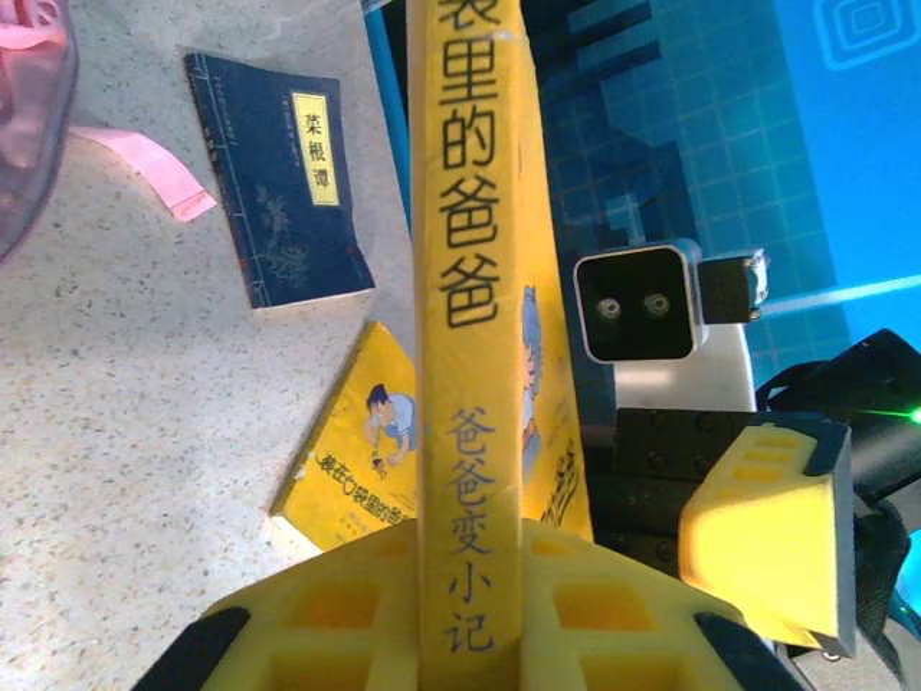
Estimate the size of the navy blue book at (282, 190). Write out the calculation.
Actual size ≈ 18.4 cm
Edges: (261, 70), (302, 301)
Apparent size = √((302 - 261)² + (301 - 70)²) = 235 px
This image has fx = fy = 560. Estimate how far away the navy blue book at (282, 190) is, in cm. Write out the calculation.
Depth = focal length · actual size / apparent size = 560 · 18.4 / 235 = 43.8 cm
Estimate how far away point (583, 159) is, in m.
0.623
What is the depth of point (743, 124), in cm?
55.6
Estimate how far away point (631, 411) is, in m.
0.205
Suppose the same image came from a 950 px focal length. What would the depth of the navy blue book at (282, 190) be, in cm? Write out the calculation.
Depth = focal length · actual size / apparent size = 950 · 18.4 / 235 = 74.4 cm
